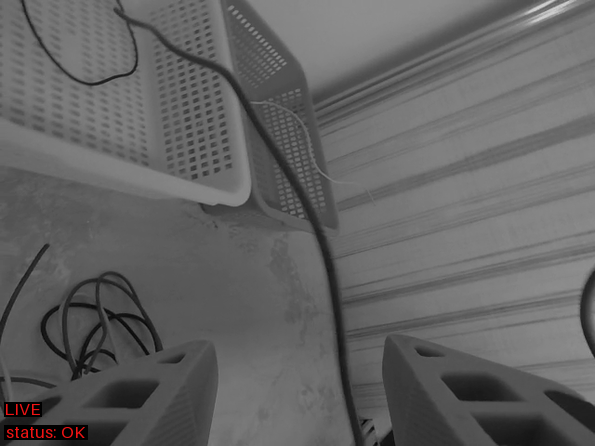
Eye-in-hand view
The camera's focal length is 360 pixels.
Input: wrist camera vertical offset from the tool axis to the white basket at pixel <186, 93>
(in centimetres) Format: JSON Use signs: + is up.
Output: {"up_cm": 2.0}
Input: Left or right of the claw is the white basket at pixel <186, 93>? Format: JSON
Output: {"answer": "left"}
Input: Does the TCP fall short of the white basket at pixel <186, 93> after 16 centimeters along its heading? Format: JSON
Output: {"answer": true}
